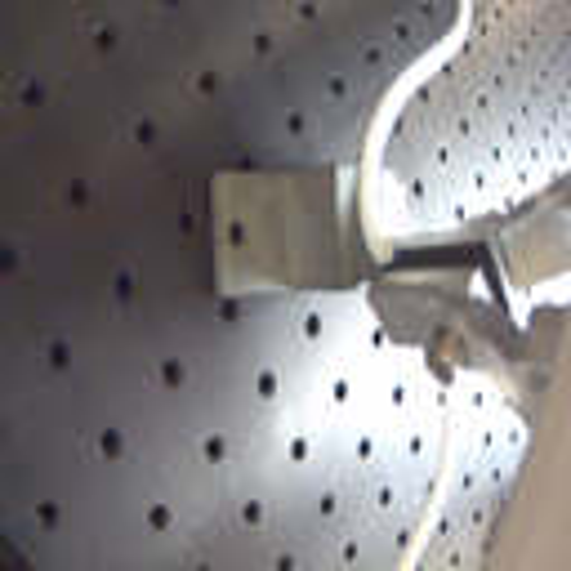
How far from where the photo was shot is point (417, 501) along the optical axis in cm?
21.1

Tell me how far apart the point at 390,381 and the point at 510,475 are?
0.140 m

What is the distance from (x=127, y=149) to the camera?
127mm

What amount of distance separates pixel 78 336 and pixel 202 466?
0.051 m

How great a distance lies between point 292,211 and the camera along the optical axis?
0.508ft

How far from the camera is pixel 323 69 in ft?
0.551

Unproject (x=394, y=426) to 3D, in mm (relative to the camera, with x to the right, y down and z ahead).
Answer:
(46, 45, 198)

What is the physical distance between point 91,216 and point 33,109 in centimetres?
2.8

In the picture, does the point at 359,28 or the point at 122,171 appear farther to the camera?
the point at 359,28

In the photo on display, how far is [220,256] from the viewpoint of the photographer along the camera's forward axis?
14.3cm

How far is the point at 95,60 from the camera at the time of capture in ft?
0.393

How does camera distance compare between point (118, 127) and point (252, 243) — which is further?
point (252, 243)

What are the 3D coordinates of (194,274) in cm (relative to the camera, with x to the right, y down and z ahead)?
(-2.9, -0.3, 14.1)

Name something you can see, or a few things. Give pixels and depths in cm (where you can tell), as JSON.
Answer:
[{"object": "cable", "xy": [372, 167]}, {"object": "angle bracket", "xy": [287, 229], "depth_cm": 15.7}]

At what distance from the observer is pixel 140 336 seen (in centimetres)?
13.1

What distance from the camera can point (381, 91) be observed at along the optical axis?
18.7 centimetres

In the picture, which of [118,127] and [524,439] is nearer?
[118,127]

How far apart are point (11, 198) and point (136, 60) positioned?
47 mm
